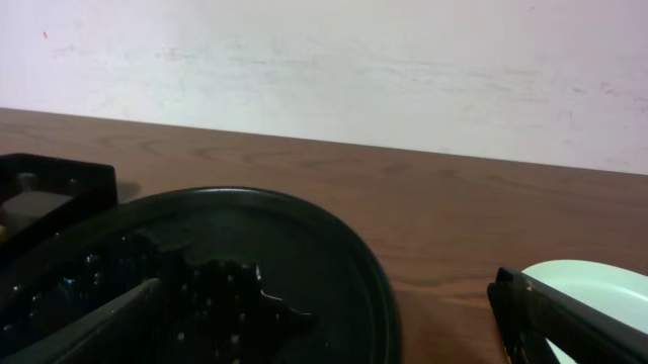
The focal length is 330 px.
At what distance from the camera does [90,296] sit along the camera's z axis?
292 mm

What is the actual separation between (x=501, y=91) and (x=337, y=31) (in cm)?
28.1

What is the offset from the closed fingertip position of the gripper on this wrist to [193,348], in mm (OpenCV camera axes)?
(-98, 95, 158)

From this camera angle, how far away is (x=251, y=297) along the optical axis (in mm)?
295

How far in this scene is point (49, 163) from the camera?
17.37 inches

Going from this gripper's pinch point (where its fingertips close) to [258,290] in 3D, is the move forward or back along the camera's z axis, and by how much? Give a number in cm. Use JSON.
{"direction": "forward", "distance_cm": 20.9}

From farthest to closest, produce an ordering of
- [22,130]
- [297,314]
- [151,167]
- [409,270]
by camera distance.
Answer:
[22,130], [151,167], [409,270], [297,314]

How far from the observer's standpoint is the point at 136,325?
81mm

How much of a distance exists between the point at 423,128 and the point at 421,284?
329 mm

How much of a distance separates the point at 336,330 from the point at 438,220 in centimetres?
21.2

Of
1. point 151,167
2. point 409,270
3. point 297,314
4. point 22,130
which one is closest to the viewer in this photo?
point 297,314

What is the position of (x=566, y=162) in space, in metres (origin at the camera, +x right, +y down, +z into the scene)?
(0.420, -0.032, 0.557)

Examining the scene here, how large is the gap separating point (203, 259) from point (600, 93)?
61.3cm

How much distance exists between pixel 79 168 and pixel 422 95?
0.52m

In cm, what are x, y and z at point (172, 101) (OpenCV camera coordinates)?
(-29.6, -15.8, 65.2)

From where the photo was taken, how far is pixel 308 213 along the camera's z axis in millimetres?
396

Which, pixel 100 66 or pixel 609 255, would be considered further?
pixel 100 66

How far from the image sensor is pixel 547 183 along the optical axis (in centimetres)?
51.1

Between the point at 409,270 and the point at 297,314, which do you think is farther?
the point at 409,270

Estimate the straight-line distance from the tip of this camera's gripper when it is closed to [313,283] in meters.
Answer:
0.23

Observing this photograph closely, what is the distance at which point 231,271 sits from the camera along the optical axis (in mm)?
322

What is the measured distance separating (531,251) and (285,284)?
0.28 meters

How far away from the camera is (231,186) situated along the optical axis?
0.43m

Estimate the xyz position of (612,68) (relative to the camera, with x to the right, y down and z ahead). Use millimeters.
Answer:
(431, -167, 482)

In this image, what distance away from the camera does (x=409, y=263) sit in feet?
1.15

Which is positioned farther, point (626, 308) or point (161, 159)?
point (161, 159)

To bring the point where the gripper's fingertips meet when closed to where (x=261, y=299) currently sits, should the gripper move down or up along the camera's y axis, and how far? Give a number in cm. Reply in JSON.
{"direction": "down", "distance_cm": 7.2}
